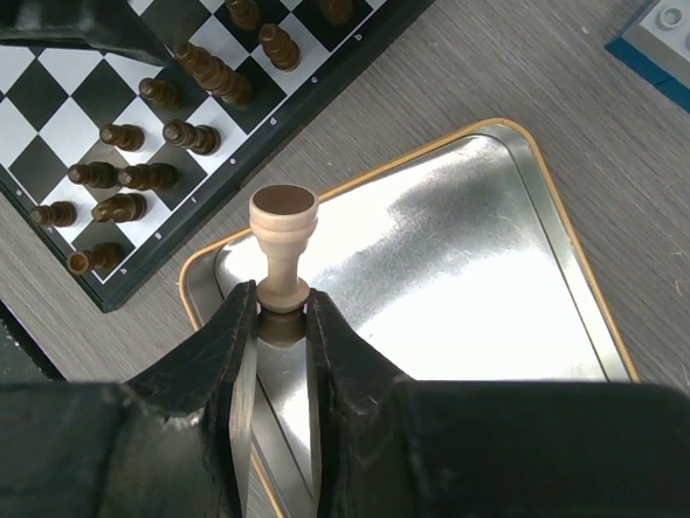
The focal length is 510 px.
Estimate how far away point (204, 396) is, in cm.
7.1
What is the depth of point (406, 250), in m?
0.287
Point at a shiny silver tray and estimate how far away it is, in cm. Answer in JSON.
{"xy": [444, 257], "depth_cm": 28.3}
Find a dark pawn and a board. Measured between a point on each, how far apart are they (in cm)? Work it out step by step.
Dark pawn: pixel (56, 213), depth ≈ 29.6 cm
Board: pixel (25, 99), depth ≈ 30.9 cm
Gap across the image ≈ 7.5 cm
Depth gap = 30.9 - 29.6 = 1.3 cm
Total distance = √(gap across the image² + depth gap²) = √(7.5² + 1.3²) = 7.6 cm
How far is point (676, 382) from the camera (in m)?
0.268
